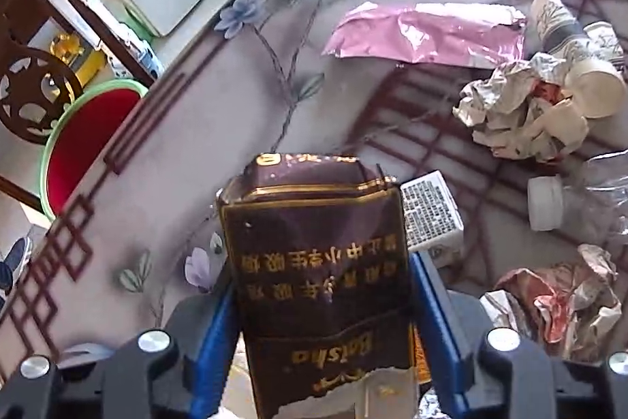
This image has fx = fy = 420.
How broad is the brown cigarette pack?
Best guess: 44 mm.
